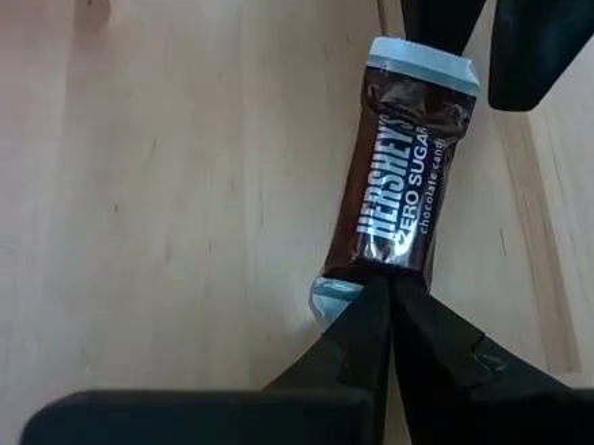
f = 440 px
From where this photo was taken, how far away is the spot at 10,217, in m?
0.103m
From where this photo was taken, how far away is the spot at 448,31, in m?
0.091m
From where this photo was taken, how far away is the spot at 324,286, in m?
0.100m
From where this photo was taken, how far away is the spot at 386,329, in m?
0.078m
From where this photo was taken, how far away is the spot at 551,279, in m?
0.111m
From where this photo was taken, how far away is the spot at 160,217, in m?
0.106m
